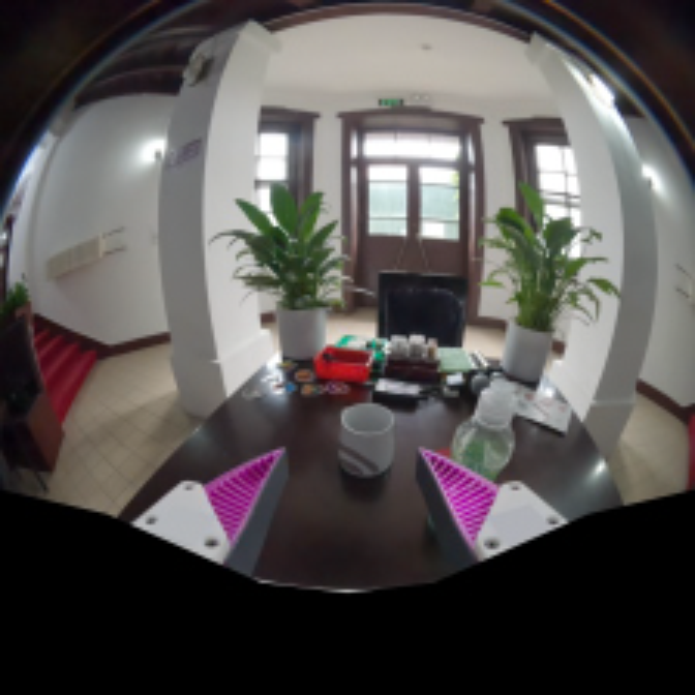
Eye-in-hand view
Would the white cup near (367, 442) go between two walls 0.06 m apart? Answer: no
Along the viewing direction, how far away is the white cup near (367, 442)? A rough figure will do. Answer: About 38 cm from the camera.
